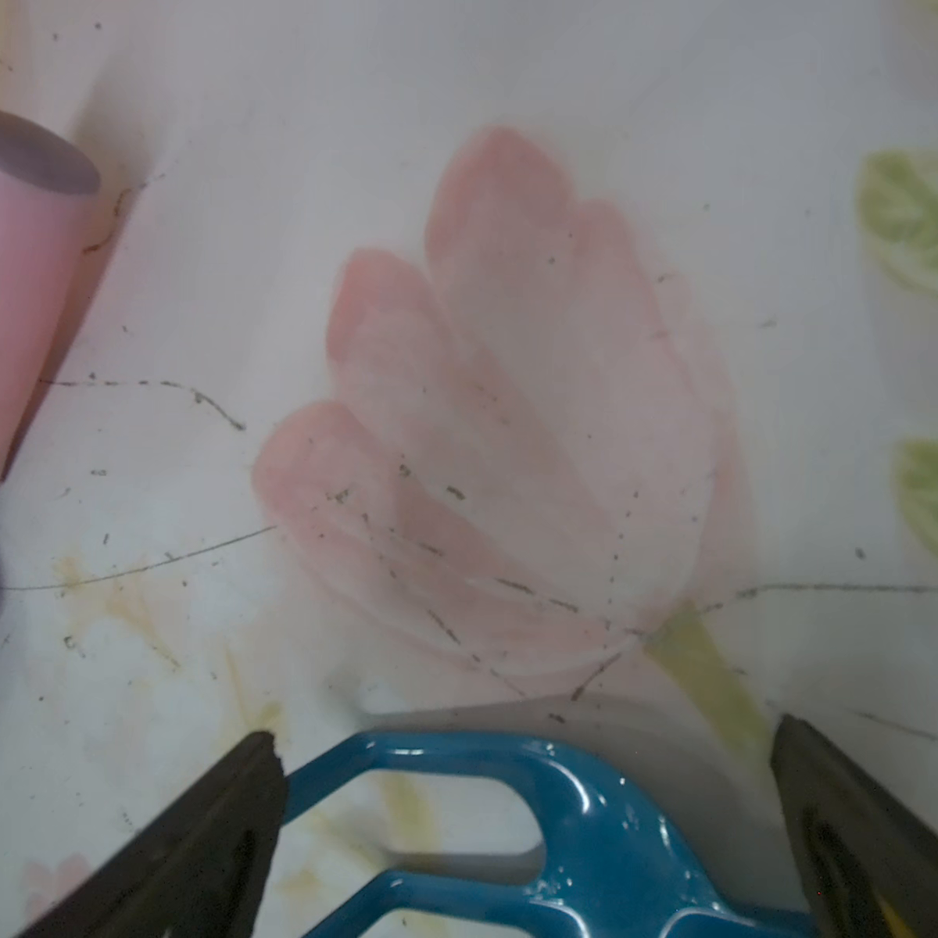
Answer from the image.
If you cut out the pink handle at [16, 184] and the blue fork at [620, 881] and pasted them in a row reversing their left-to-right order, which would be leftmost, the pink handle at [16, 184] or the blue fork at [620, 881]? The blue fork.
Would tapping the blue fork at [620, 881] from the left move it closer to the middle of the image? No.
